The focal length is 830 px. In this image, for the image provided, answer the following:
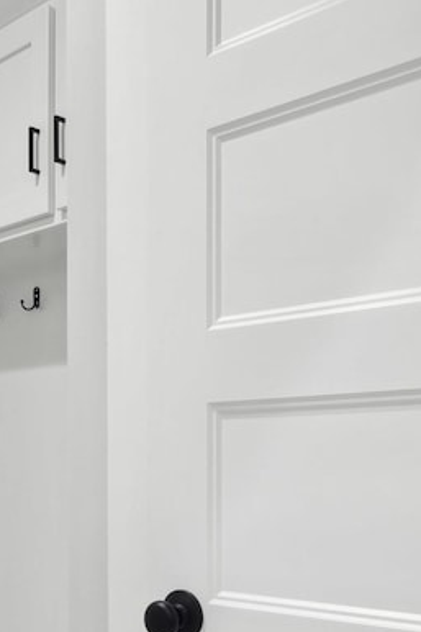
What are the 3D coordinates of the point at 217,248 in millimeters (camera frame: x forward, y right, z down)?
(1148, 6, -86)

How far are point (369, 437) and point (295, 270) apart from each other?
0.76 ft

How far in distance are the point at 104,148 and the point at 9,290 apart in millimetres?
1291

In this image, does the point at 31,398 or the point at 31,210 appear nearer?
the point at 31,210

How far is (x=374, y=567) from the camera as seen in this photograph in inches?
37.6

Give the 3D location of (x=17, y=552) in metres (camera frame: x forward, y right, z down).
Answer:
(2.39, -0.59, 0.72)

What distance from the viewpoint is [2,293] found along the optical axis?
2.55 meters

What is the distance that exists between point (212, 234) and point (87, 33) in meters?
0.44

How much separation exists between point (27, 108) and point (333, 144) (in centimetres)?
125

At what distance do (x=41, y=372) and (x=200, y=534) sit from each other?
4.61ft

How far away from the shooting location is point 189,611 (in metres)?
1.07

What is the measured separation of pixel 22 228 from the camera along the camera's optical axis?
2111mm

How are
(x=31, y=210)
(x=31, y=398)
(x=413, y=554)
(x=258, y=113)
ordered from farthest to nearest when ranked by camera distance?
(x=31, y=398) → (x=31, y=210) → (x=258, y=113) → (x=413, y=554)

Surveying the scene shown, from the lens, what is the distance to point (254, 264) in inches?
43.8

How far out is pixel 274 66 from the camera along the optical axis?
1.12 m

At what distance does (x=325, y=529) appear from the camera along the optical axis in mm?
1002

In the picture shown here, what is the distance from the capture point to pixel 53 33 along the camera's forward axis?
207 cm

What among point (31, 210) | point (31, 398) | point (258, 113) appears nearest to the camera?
point (258, 113)

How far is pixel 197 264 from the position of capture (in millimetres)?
1148

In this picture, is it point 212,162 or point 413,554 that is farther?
point 212,162

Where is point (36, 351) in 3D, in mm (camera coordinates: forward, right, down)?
(2428, -514, 106)

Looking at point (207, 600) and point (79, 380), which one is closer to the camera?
point (207, 600)

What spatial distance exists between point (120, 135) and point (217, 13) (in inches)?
8.1
